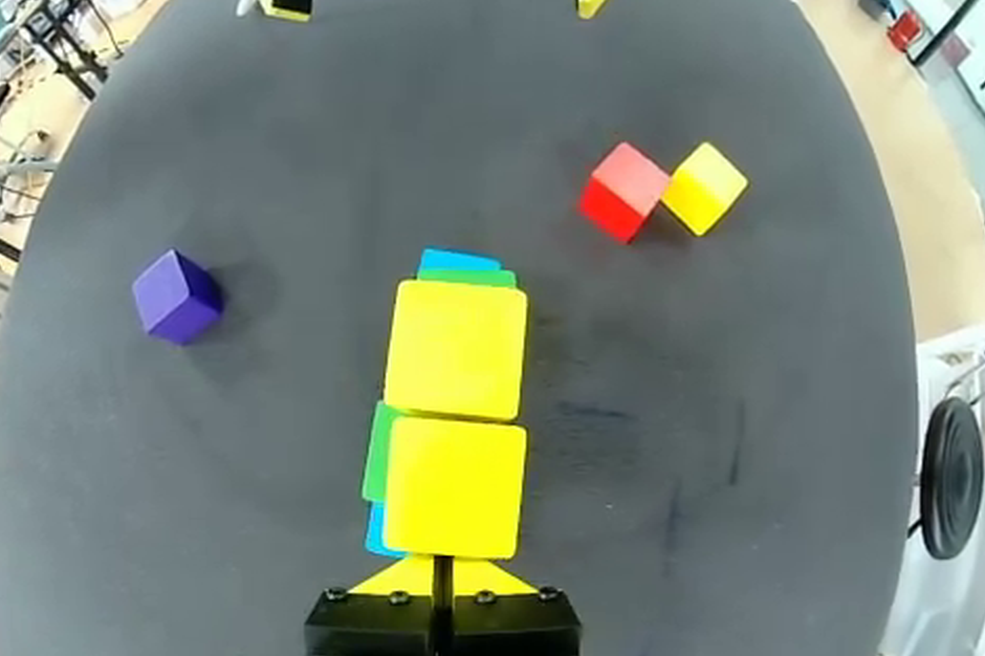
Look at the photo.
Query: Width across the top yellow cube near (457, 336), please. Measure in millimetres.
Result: Somewhere near 27 mm.
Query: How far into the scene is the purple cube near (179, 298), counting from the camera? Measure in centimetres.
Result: The depth is 16.4 cm.
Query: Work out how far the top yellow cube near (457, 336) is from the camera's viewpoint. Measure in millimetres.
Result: Depth: 90 mm.
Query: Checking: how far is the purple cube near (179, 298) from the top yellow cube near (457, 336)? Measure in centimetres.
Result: Roughly 14.6 cm in a straight line.
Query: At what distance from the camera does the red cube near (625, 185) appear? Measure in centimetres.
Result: I'd say 17.1 cm.
